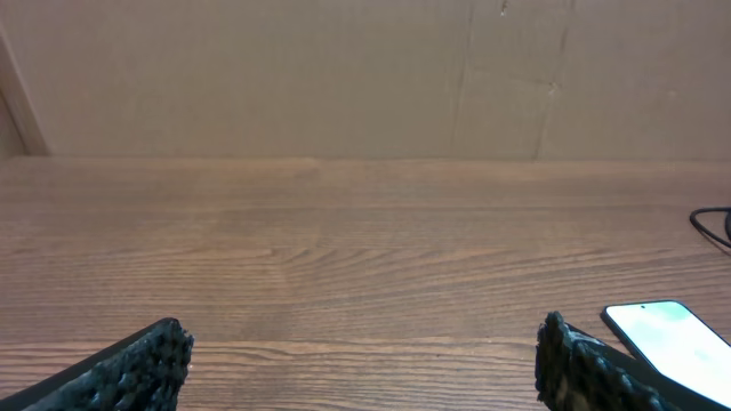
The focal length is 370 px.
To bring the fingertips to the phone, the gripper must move 24.3cm to the right, 15.3cm down and 15.1cm forward.
